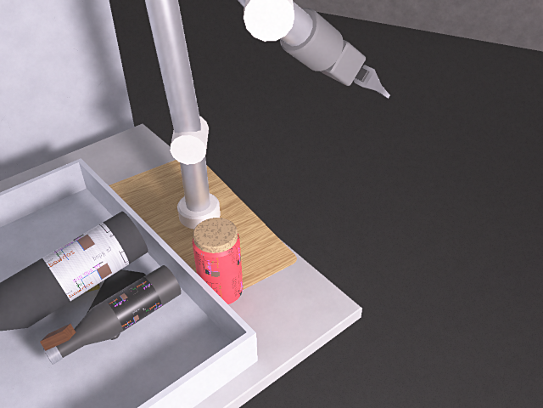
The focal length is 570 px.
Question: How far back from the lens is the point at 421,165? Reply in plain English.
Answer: In this image, the depth of the point at 421,165 is roughly 2782 millimeters.

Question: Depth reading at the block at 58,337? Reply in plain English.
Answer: The distance between the lens and the block at 58,337 is 861 millimeters.

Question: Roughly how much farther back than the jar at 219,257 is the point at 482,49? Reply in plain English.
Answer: The camera's distance to the point at 482,49 is greater than its distance to the jar at 219,257 by 2791 millimeters.

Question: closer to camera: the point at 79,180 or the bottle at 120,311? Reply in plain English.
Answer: Checking the point at 79,180 against the bottle at 120,311, the one with less depth is the bottle at 120,311.

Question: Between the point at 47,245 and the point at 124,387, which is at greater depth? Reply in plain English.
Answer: Between the point at 124,387 and the point at 47,245, the one that lies farther from the camera is the point at 47,245.

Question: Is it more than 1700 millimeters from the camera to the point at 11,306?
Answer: nope

